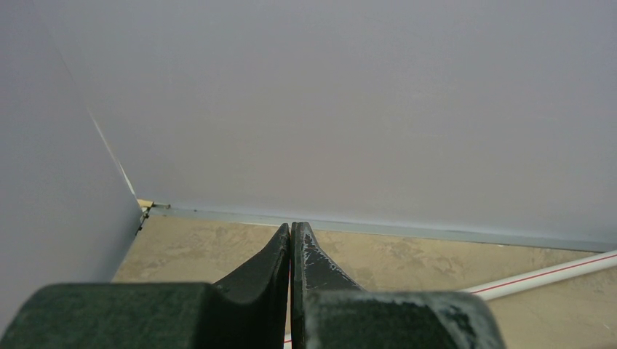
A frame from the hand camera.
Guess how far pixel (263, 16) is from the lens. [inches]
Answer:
14.4 in from the camera.
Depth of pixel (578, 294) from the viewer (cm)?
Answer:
Its depth is about 53.5 cm.
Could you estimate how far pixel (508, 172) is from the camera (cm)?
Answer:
Close to 50.8 cm.
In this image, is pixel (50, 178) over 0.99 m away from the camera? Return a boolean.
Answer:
false
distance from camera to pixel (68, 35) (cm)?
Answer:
I'd say 40.2 cm.
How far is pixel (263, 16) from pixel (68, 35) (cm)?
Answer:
Just about 26.3 cm.
